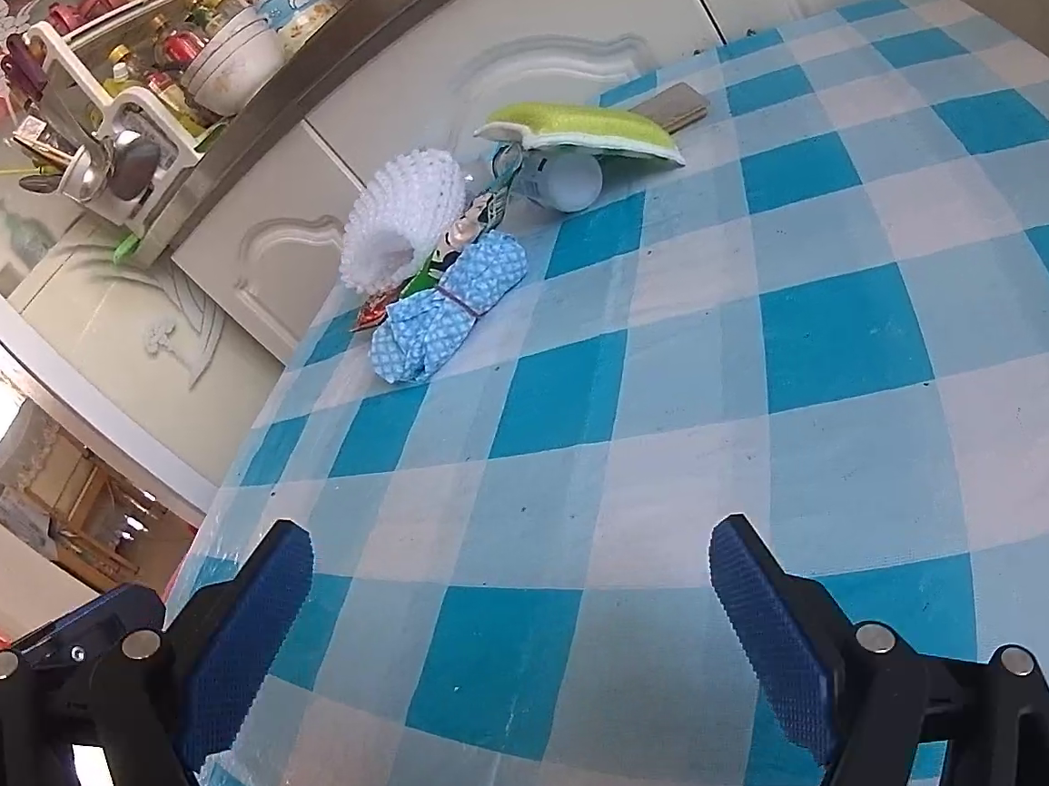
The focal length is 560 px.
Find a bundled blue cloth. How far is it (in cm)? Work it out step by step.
Pixel: (429, 326)
Edges: (377, 374), (513, 238)
Size in the image = √((513 - 377)² + (374 - 238)²) = 192 px
True size ≈ 10.1 cm
Distance = focal length · true size / size in the image = 560 · 10.1 / 192 = 29.5 cm
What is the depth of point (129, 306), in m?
0.775
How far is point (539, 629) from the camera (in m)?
0.162
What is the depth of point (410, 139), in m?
0.543
